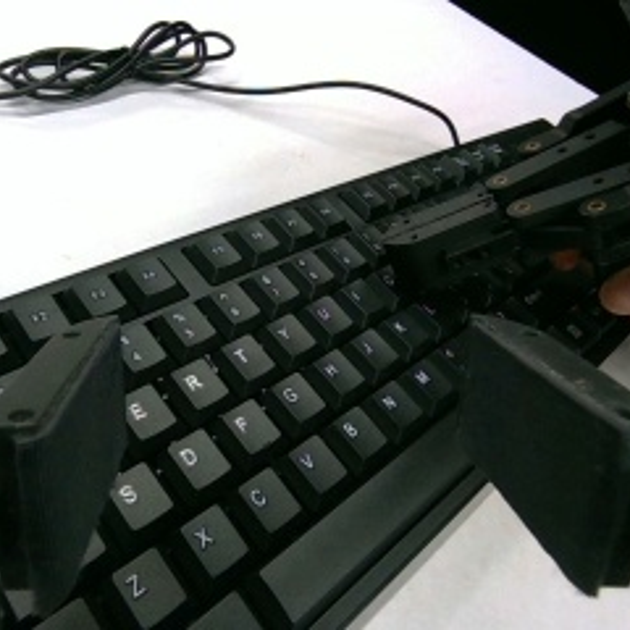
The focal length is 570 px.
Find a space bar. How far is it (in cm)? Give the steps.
Position in the image: (316, 568)
Edges: (345, 499), (387, 550)
Apparent size = √((387 - 345)² + (550 - 499)²) = 66 px
Real size ≈ 1.7 cm
Distance from the camera = focal length · real size / apparent size = 570 · 1.7 / 66 = 14.7 cm
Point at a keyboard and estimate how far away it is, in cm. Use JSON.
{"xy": [297, 476], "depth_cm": 15.9}
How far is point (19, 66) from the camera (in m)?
0.268
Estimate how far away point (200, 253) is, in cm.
20.1
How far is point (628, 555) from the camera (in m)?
0.071
